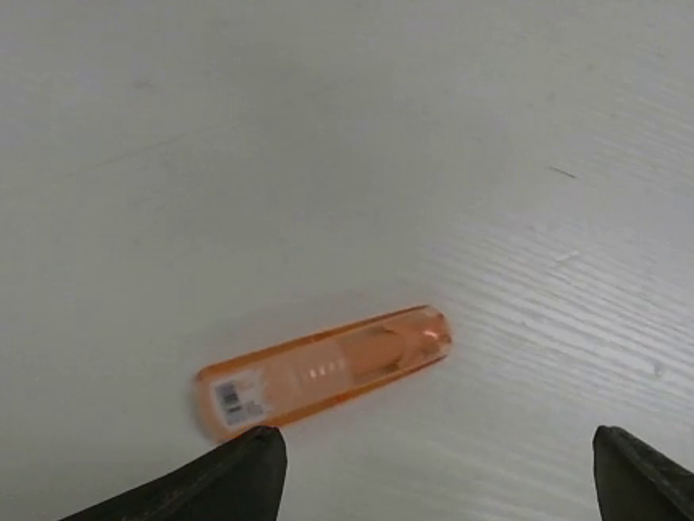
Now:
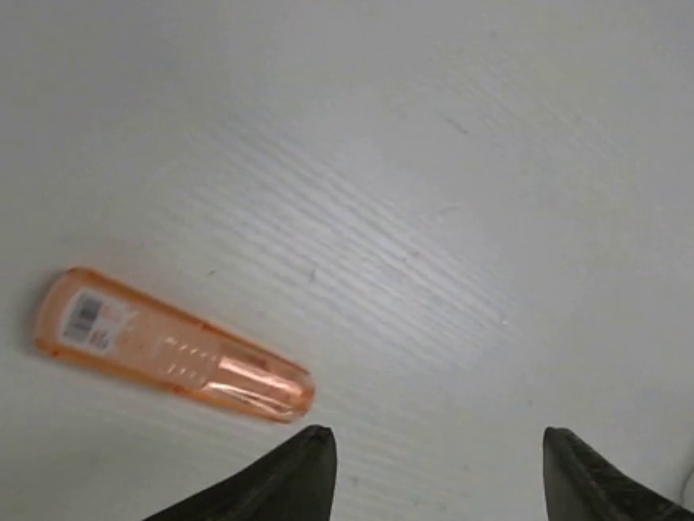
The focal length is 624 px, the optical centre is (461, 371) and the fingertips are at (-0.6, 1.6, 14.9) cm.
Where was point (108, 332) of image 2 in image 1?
[254, 399]
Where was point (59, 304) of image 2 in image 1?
[207, 402]
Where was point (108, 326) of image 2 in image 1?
[251, 394]
